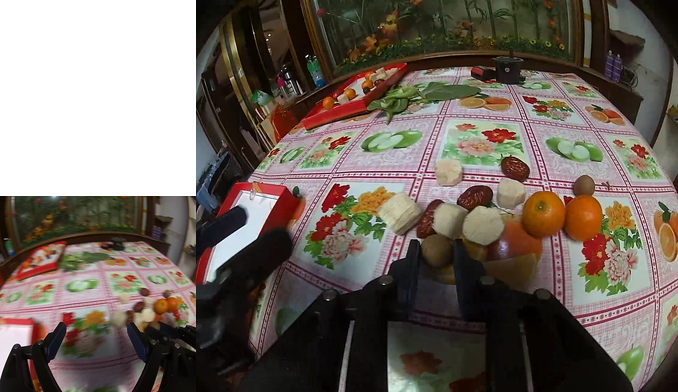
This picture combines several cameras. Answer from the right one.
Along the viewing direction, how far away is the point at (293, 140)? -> about 11.4 inches
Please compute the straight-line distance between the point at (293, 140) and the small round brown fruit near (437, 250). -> about 15.1 inches
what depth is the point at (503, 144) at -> about 6.6 inches
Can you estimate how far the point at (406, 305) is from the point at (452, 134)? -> about 6.6 inches
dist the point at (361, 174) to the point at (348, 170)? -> about 0.9 inches
